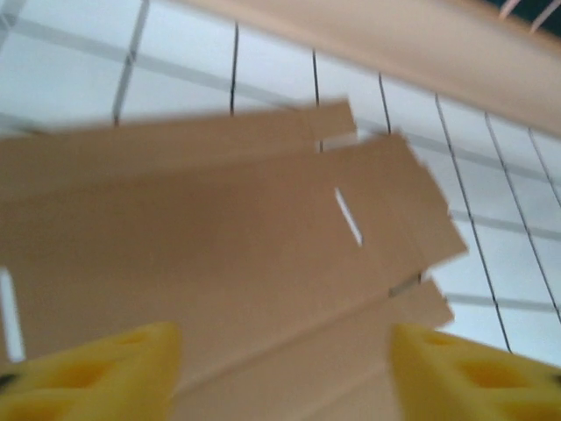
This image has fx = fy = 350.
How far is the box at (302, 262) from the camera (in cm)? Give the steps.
Actual size ≈ 40.9 cm
Opposite edges: (16, 293), (464, 246)
Apparent size = √((464 - 16)² + (293 - 246)²) = 450 px
Distance from the camera = focal length × actual size / apparent size = 350 × 40.9 / 450 = 31.8 cm
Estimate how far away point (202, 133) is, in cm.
31.9
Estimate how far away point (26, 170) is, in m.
0.25
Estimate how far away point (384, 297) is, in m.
0.32
